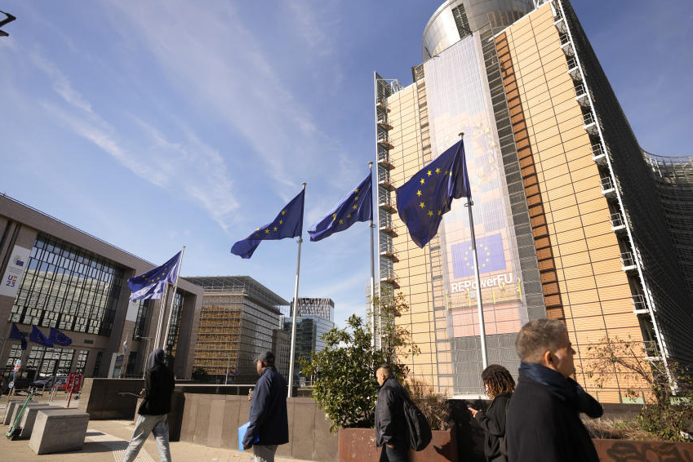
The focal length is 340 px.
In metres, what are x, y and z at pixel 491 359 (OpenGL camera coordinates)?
(11.82, -10.43, -27.44)

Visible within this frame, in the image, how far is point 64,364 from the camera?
4209 centimetres

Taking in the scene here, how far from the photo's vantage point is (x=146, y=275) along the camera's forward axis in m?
16.6

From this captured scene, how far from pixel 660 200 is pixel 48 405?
6794 centimetres

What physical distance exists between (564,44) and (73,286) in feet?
205

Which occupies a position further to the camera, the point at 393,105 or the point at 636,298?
the point at 393,105

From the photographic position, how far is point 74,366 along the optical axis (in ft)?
142

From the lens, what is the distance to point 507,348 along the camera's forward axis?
88.7ft

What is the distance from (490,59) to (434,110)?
8.52 meters

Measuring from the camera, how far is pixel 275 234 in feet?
38.8

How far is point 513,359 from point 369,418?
2505cm

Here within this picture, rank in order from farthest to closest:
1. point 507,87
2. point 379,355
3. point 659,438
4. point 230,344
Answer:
point 230,344 > point 507,87 > point 379,355 > point 659,438

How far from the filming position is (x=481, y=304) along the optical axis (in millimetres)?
8117

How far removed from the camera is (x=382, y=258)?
40.5 meters

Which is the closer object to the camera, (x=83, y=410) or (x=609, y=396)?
(x=83, y=410)

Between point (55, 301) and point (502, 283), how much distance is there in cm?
5052

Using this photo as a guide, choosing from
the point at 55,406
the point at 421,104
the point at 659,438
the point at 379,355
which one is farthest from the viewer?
the point at 421,104

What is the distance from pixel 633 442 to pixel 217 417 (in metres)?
8.88

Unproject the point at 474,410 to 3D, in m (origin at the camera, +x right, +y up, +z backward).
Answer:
(1.60, -2.24, -4.21)

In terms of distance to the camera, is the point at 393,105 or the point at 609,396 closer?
the point at 609,396

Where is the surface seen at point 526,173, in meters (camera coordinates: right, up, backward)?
(17.41, 5.51, -32.84)

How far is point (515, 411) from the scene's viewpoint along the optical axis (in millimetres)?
1821

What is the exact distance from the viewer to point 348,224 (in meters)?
11.2
